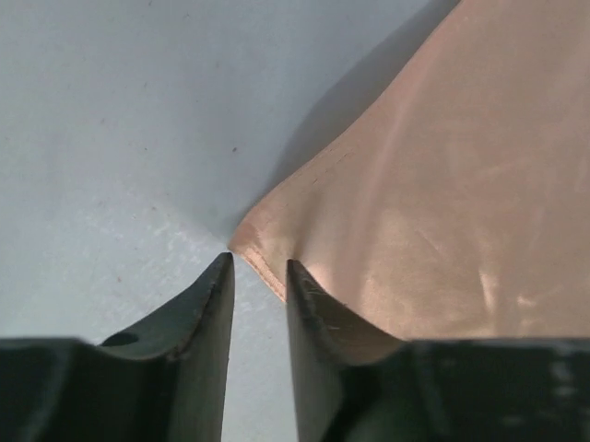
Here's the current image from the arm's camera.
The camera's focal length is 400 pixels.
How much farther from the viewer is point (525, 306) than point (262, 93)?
Around 2.9 inches, I think.
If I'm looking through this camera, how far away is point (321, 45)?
Its depth is about 5.0 inches.
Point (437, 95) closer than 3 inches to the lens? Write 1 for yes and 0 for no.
0
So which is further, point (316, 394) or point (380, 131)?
Point (380, 131) is further.
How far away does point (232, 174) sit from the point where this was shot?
It's about 5.6 inches away.
